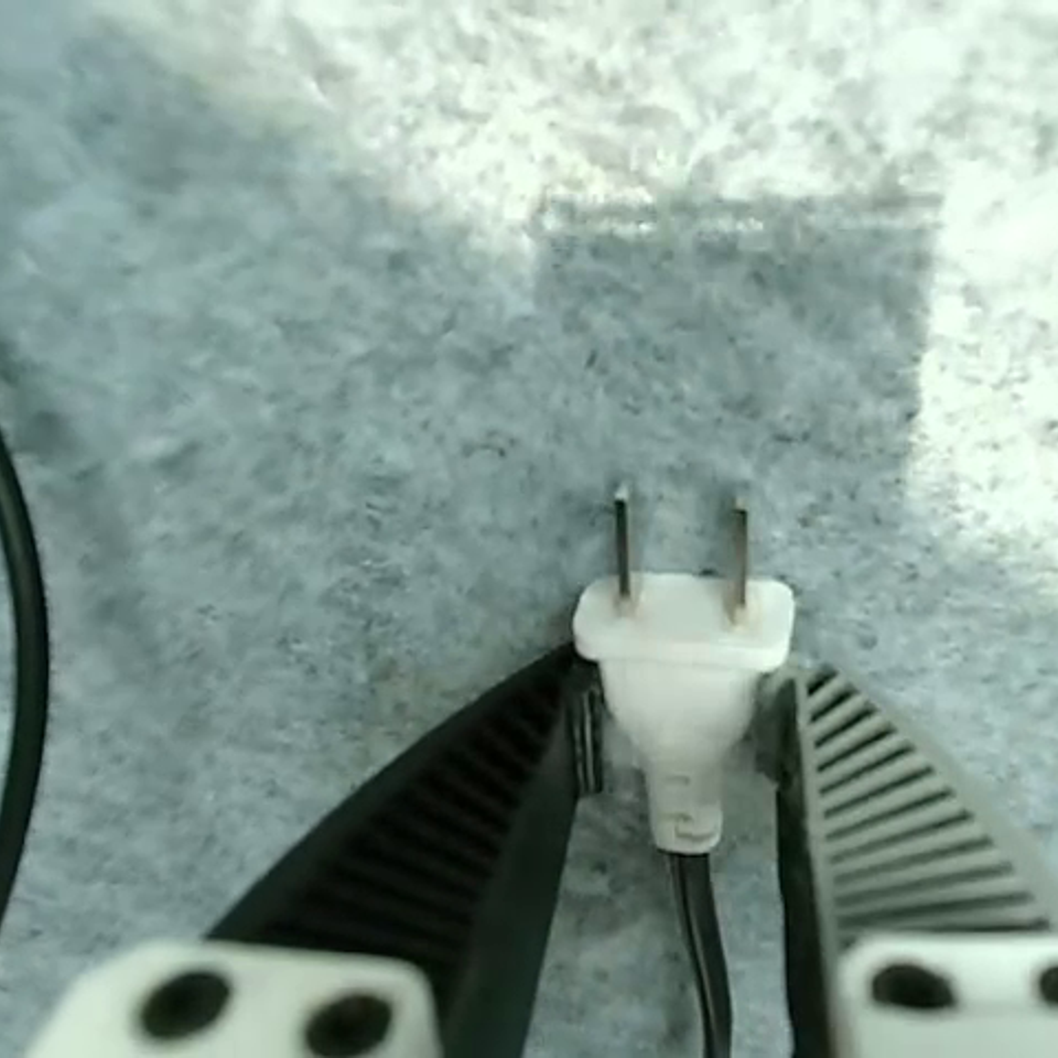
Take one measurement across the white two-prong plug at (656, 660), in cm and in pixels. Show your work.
Actual size ≈ 2.3 cm
Endpoints: (573, 630), (755, 696)
Size in the image = √((755 − 573)² + (696 − 630)²) = 194 px
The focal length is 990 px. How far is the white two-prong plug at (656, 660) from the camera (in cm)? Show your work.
Distance = focal length × actual size / size in the image = 990 × 2.3 / 194 = 11.7 cm
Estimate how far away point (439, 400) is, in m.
0.106
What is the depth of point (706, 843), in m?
0.134
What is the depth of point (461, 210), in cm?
9.5
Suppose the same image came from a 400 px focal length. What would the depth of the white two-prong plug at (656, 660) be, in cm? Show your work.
Distance = focal length × actual size / size in the image = 400 × 2.3 / 194 = 4.7 cm
